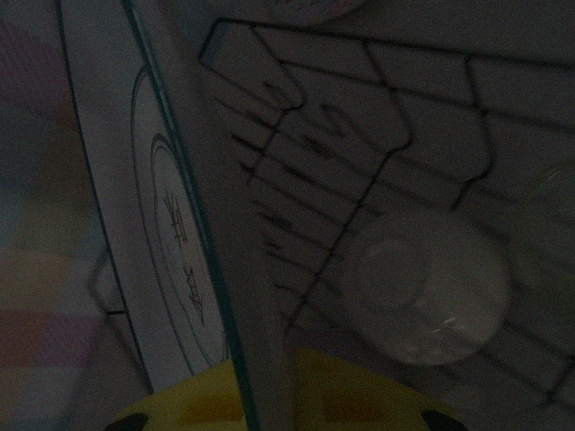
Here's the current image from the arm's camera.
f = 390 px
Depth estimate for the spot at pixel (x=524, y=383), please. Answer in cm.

approximately 26.3 cm

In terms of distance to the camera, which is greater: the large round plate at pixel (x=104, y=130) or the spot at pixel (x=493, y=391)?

the spot at pixel (x=493, y=391)

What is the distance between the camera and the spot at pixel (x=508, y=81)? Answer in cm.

approximately 32.3 cm

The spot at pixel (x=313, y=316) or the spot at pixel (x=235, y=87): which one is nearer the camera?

the spot at pixel (x=313, y=316)

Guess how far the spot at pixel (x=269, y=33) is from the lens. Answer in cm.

approximately 53.9 cm

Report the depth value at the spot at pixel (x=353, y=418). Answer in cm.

approximately 7.1 cm

